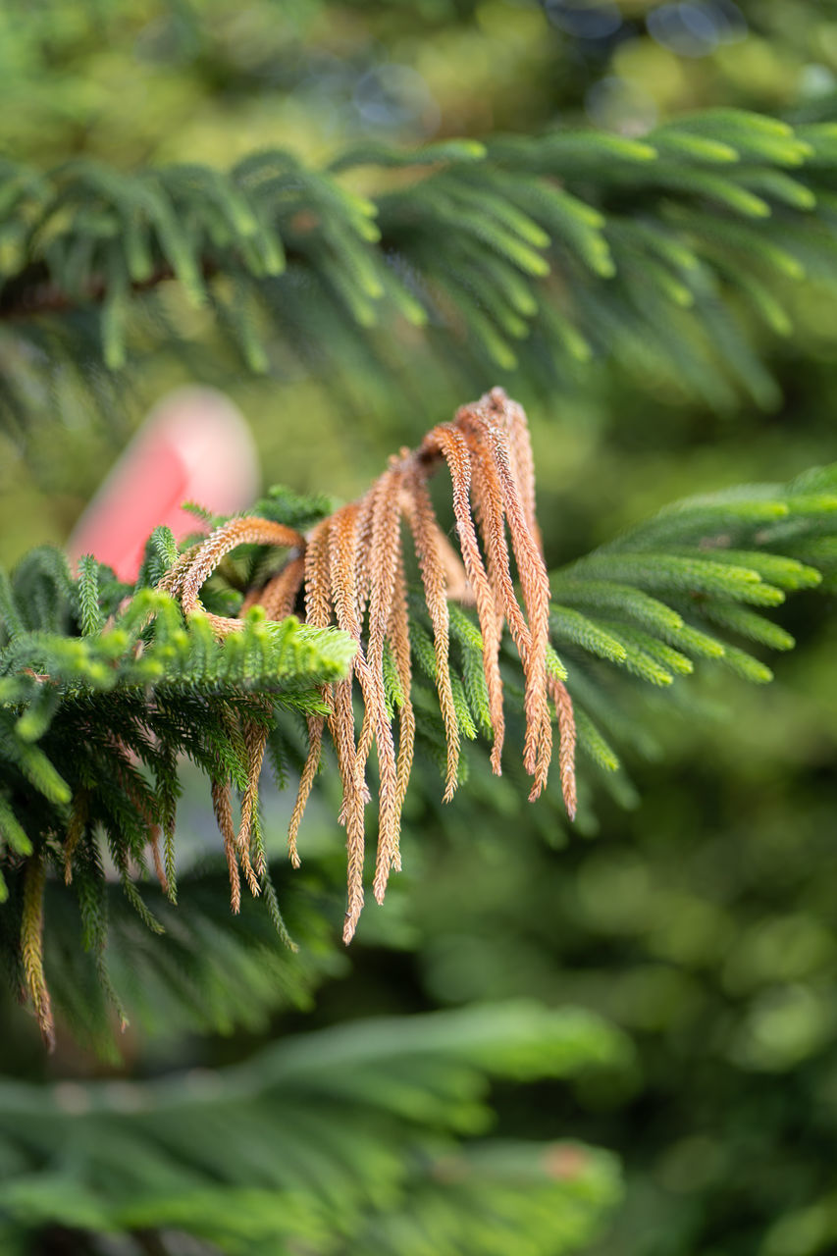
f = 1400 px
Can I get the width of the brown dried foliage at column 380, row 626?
15 cm
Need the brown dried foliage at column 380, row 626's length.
Around 22 cm, longest side.
